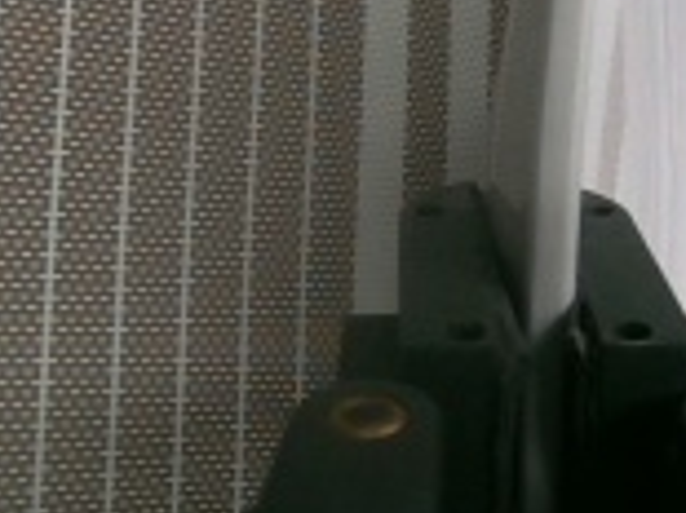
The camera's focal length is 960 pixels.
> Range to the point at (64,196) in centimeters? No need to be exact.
18 centimeters
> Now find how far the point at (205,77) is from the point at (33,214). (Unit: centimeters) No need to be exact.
4 centimeters
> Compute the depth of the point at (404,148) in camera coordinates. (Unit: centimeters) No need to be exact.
22 centimeters
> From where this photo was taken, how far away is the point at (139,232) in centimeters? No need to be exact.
19 centimeters
